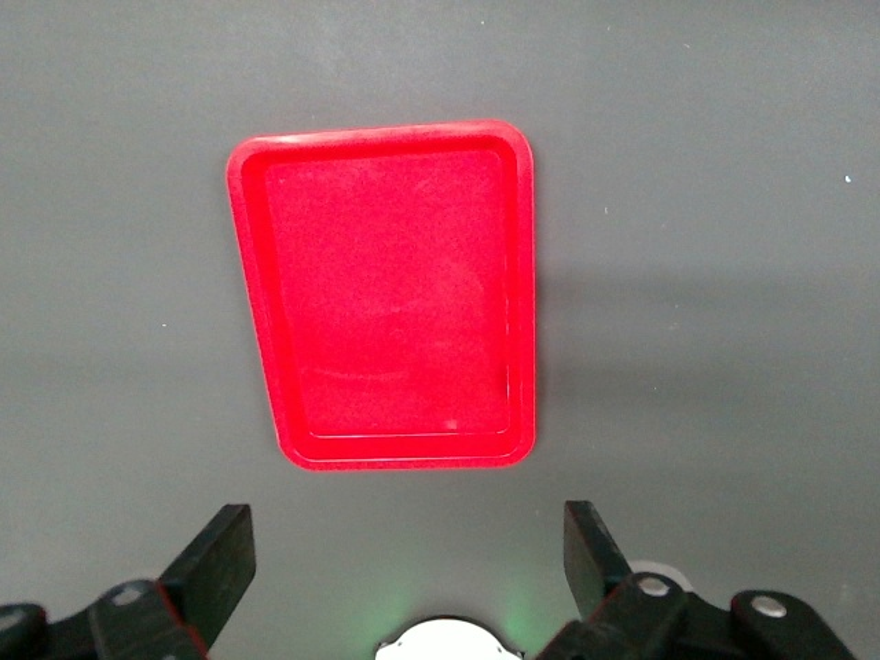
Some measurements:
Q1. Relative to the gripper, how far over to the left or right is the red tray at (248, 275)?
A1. Left 172 millimeters

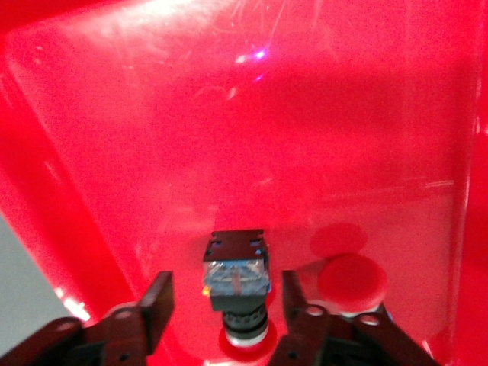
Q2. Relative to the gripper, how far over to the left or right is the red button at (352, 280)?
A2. Right 71 millimeters

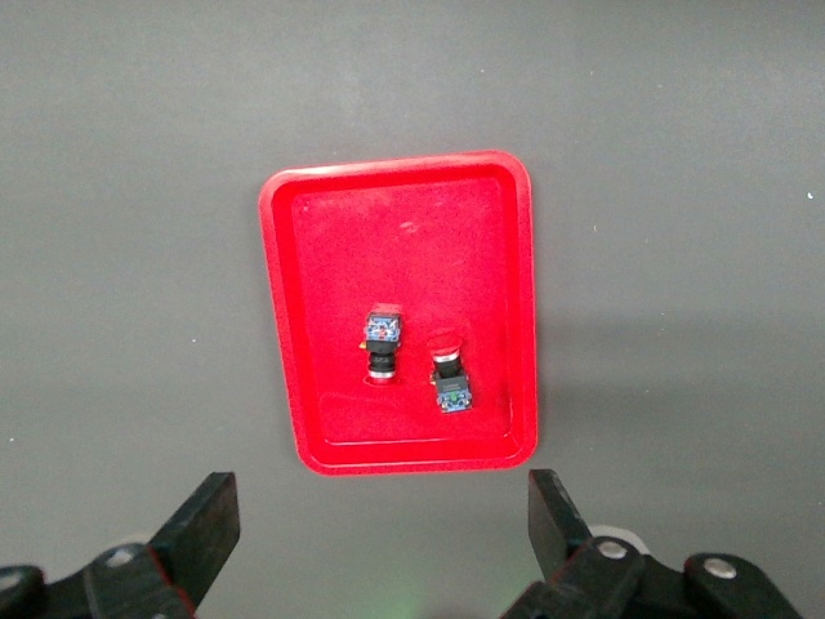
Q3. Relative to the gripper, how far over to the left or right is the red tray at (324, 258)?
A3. Left 88 millimeters

